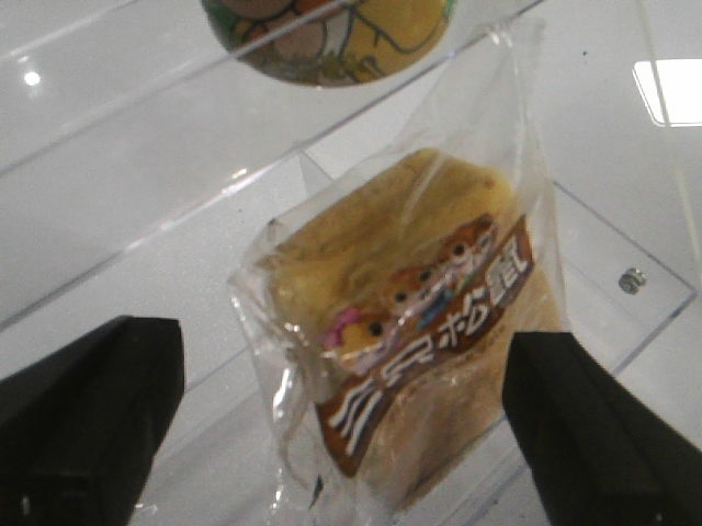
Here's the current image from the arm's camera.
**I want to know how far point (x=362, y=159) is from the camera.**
about 37.8 cm

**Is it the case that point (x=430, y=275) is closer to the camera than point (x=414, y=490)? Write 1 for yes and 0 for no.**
1

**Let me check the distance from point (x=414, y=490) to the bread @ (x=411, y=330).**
about 5.7 cm

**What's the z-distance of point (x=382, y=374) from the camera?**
about 11.8 cm

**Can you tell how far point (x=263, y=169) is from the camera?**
about 37.2 cm

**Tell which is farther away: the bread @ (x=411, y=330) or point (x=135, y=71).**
point (x=135, y=71)

